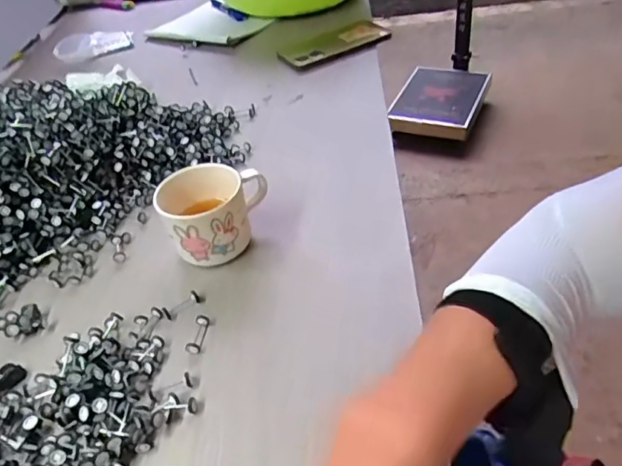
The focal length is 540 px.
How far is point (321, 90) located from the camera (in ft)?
2.325

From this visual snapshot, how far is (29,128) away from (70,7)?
0.641m

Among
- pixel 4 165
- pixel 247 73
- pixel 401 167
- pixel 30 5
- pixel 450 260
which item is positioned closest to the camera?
pixel 4 165

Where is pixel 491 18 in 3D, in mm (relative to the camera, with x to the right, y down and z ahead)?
(876, -1042, 2568)

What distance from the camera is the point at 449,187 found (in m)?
1.615

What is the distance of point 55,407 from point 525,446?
0.306m

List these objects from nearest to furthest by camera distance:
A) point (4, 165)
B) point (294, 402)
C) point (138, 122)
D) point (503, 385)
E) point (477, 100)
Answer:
point (503, 385) → point (294, 402) → point (4, 165) → point (138, 122) → point (477, 100)

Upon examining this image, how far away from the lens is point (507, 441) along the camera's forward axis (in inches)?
11.59

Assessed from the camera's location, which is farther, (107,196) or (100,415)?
(107,196)

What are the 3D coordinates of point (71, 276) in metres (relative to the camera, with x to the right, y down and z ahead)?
(-0.212, 0.039, 0.486)

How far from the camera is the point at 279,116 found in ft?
2.400

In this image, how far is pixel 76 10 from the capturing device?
1.037 meters

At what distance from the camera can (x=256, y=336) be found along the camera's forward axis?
0.421 metres

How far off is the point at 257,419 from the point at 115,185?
1.038ft

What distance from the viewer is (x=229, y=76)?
74.0 centimetres

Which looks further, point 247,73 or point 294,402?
point 247,73

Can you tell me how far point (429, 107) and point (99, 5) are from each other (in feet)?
3.681

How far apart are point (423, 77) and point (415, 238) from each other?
82.2cm

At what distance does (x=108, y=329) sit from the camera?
436 millimetres

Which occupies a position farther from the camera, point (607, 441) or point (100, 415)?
point (607, 441)

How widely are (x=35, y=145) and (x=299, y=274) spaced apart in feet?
0.925

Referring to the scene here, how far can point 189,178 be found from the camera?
484 mm

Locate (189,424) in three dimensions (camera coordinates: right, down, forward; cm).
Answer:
(-8.1, 12.9, 36.7)
